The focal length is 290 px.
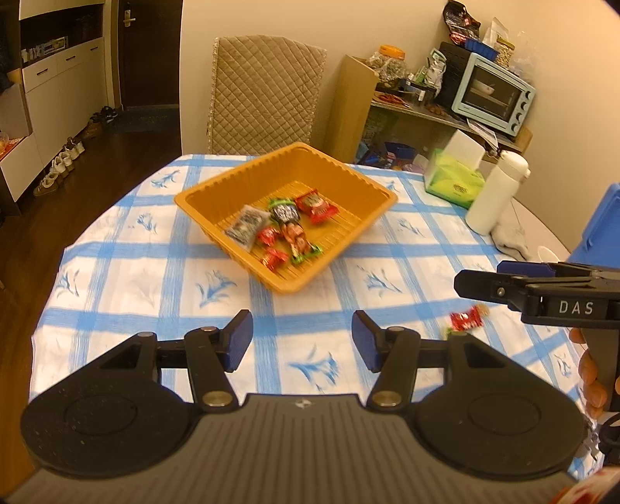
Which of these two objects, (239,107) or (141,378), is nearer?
(141,378)

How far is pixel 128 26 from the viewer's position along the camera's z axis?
70.74 inches

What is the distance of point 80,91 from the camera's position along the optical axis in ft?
5.383

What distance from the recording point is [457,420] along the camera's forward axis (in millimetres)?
47

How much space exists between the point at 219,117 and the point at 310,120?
36.7 cm

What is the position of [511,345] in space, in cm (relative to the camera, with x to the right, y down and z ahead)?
(32.7, 15.7, 34.7)

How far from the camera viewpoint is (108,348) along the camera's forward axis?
25.9cm

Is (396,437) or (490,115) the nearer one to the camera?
(396,437)

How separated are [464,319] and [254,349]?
289 mm

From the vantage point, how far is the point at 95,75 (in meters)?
1.800

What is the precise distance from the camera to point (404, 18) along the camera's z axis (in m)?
0.947

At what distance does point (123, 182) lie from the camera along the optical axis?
63.41 inches

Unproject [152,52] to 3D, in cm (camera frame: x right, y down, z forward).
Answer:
(-146.0, -186.9, 204.7)

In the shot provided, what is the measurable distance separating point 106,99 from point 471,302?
3256mm

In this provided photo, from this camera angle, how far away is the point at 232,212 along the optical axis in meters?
0.439

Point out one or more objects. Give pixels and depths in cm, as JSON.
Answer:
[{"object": "tablecloth", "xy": [128, 268], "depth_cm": 33.9}, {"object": "orange tray", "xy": [351, 176], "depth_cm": 47.4}]

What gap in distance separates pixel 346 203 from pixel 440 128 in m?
1.126

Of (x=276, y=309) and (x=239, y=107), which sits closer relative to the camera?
(x=276, y=309)
